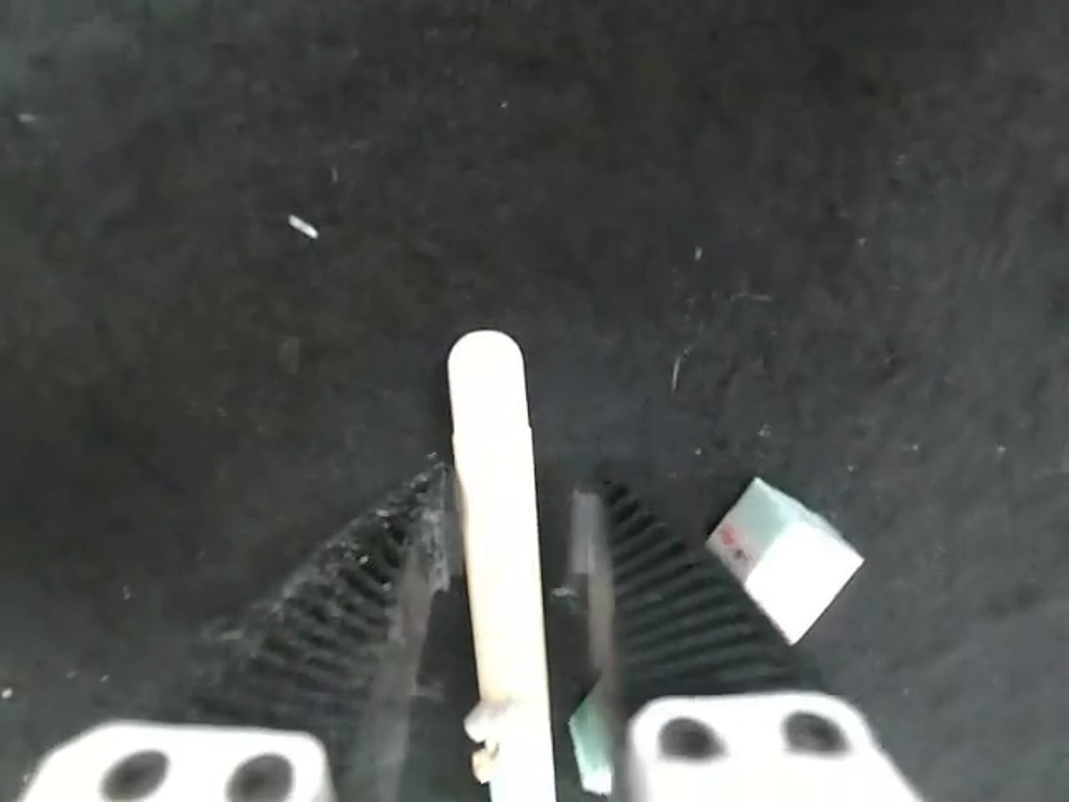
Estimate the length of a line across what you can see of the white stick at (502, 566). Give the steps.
Real size ≈ 1.2 cm
Endpoints: (465, 569), (538, 564)
Size in the image = √((538 − 465)² + (569 − 564)²) = 73 px
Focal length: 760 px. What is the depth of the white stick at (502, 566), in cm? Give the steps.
Depth = focal length × real size ÷ size in the image = 760 × 1.2 ÷ 73 = 12.5 cm
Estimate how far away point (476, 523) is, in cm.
12.2
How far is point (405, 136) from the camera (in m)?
0.112
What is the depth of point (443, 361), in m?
0.124
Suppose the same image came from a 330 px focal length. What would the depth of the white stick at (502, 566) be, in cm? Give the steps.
Depth = focal length × real size ÷ size in the image = 330 × 1.2 ÷ 73 = 5.4 cm
